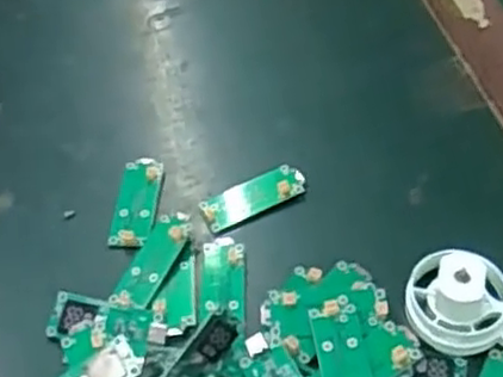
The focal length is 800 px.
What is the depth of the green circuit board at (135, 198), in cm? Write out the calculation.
Edges: (147, 158), (127, 248)
Physical size ≈ 4.5 cm
Apparent size = sqrt((147 - 127)^2 + (248 - 158)^2) = 92 px
Distance = focal length * physical size / apparent size = 800 * 4.5 / 92 = 39.1 cm
